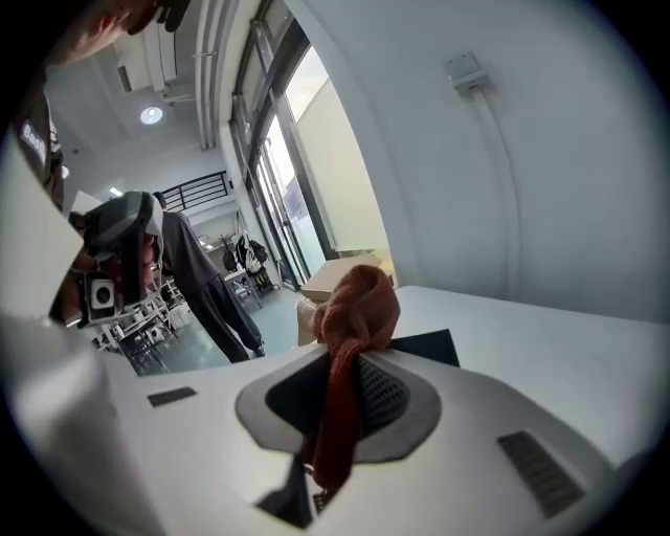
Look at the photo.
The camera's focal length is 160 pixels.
the depth at the spot at <329, 179>, in centimeters? Number only.
113.9

At what distance from the camera does the spot at <271, 185> appear, in centimeters? Number only.
182.3

For the spot at <425, 344> and the cloth at <351, 325>, which is farther from the camera?
spot at <425, 344>

Estimate the distance from the camera to the spot at <214, 357>. Give it in centimeters. Number only.
182.9

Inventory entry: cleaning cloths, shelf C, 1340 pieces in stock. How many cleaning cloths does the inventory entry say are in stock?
1340 pieces

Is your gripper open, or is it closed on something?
It looks closed on a soft, reddish-brown item.

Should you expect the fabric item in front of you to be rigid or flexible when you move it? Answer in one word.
Flexible

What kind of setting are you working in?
An indoor room with large windows

